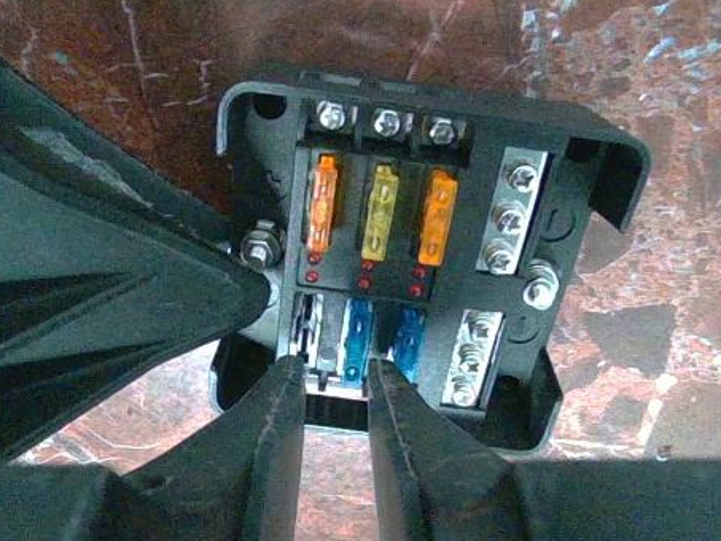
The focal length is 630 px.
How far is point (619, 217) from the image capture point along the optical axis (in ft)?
0.44

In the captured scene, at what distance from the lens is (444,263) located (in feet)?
0.47

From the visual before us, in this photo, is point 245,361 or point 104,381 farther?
point 245,361

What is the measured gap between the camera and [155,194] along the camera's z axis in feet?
0.46

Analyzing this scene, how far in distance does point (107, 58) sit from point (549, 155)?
0.11m

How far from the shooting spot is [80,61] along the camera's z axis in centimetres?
15.1

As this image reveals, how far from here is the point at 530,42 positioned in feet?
0.48

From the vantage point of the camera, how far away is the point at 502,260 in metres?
0.14

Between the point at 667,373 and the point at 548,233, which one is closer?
the point at 548,233

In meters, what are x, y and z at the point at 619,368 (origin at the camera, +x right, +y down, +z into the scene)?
(0.078, 0.029, 0.188)

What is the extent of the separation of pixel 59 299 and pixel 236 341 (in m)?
0.06

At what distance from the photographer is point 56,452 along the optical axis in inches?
8.18

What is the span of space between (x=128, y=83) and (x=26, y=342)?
7.6cm

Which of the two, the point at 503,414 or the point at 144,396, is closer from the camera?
the point at 503,414

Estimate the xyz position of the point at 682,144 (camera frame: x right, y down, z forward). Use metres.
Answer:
(0.080, -0.031, 0.158)

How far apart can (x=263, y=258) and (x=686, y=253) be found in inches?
4.48

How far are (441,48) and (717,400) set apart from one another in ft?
0.45

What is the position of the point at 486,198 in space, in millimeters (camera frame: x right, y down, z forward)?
(27, -16, 138)

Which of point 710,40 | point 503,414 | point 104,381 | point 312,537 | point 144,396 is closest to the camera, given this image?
point 104,381

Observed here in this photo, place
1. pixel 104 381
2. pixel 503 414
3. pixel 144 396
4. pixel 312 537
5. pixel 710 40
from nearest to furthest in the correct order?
pixel 104 381 < pixel 710 40 < pixel 503 414 < pixel 144 396 < pixel 312 537

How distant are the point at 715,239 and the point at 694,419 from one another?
0.06 metres

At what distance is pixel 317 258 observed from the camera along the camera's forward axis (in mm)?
146

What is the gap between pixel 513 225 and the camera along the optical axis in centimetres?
14.0
